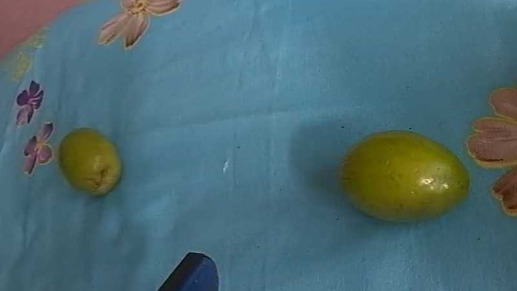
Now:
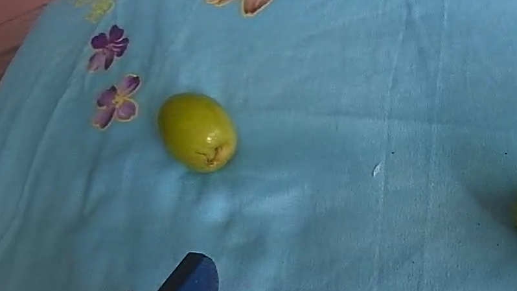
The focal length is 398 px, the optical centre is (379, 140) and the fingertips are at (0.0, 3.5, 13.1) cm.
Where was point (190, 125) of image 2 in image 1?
[76, 157]
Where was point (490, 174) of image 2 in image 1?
[327, 151]
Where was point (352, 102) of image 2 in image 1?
[205, 108]
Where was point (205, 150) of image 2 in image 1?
[92, 175]
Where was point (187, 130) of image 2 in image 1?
[75, 162]
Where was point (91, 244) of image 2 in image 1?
[29, 274]
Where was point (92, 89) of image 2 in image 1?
[20, 142]
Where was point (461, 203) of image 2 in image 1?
[300, 185]
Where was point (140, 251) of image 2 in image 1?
[62, 272]
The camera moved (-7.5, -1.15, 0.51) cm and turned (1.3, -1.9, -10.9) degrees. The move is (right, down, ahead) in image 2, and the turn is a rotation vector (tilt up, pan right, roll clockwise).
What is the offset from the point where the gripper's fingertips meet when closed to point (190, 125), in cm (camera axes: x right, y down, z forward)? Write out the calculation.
Match in image 1: (76, 157)
Lens distortion: too large to triangulate
Depth by eye ≈ 18.6 cm
Right of the camera ≈ -9.6 cm
Down from the camera ≈ -0.7 cm
Offset = (right, down, depth) - fingertips = (-9.6, -0.7, 18.6) - (0.0, 3.5, 13.1) = (-9.6, -4.2, 5.5) cm
Between the fingers? no
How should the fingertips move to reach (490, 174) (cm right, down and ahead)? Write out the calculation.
Match in image 1: (327, 151)
Lens distortion: small
With the camera's turn undone = (327, 151) rotated by (-1.3, 1.9, 10.9) degrees = (338, 151)
Disparity in x = 338 - 490 = -152 px
Pixels from centre = 338 - 379 = -41 px
Depth = (focal length * move right - pixels from centre * move ahead) / disparity = (398 * (-7.5) - (-41) * 0.51) / (-152) = (-2985 - (-20.91)) / (-152) = -2964.09 / (-152) = 19.5 cm
Right of the camera ≈ 5.6 cm
Down from the camera ≈ 1.7 cm
Offset = (right, down, depth) - fingertips = (5.6, 1.7, 19.5) - (0.0, 3.5, 13.1) = (5.6, -1.8, 6.4) cm
Between the fingers? no
